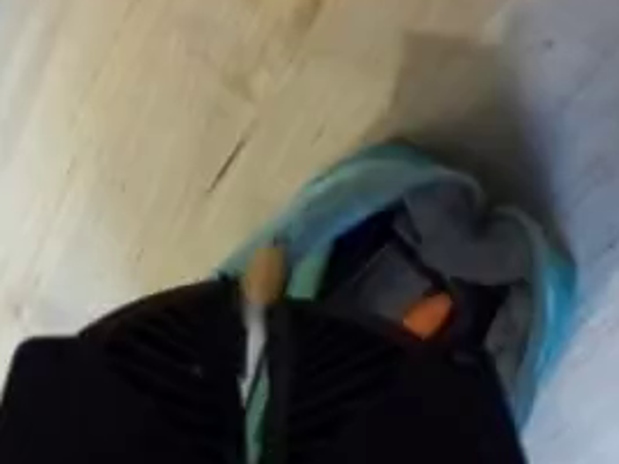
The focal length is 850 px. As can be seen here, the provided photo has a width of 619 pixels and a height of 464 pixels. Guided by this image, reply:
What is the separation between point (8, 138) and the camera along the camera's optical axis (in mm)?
396

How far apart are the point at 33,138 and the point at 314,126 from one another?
155 mm

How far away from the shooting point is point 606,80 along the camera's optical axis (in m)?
0.245

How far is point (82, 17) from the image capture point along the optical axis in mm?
341

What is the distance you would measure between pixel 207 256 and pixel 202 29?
0.314 ft

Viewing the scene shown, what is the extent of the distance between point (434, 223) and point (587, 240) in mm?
52

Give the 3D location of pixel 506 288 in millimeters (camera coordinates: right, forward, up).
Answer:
(57, 251, -16)

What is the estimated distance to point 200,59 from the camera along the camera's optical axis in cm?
31.8

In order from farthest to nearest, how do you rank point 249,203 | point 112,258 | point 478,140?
1. point 112,258
2. point 249,203
3. point 478,140

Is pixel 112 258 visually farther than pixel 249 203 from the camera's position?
Yes

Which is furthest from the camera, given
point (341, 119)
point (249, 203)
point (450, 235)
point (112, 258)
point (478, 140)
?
point (112, 258)

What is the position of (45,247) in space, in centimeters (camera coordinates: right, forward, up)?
(-13.1, 41.3, -0.7)

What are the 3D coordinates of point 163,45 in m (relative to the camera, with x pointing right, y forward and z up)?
(-0.057, 0.324, 0.072)

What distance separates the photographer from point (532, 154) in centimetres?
26.4

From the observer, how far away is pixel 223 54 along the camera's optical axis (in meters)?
0.311

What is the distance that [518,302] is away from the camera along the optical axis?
0.250m

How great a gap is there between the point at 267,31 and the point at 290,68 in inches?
0.61

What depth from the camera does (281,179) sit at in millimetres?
319

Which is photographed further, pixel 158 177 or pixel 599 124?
pixel 158 177

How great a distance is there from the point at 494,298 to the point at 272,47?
0.385 feet

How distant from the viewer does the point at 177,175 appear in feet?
1.136

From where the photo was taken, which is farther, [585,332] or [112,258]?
[112,258]

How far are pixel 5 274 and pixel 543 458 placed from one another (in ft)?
0.932
